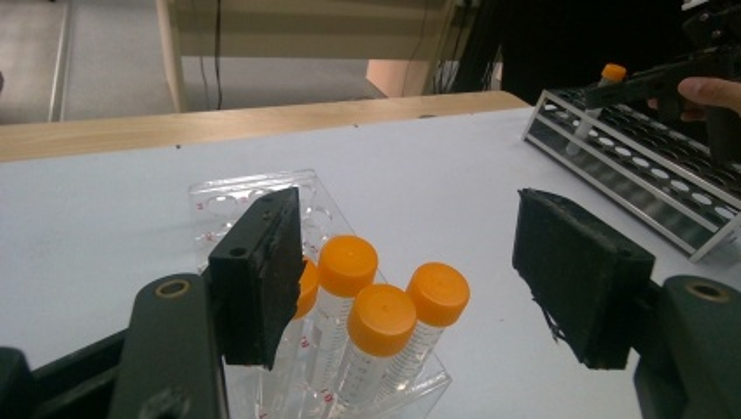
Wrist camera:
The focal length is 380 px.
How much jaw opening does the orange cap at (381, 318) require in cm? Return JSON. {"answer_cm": 2.0}
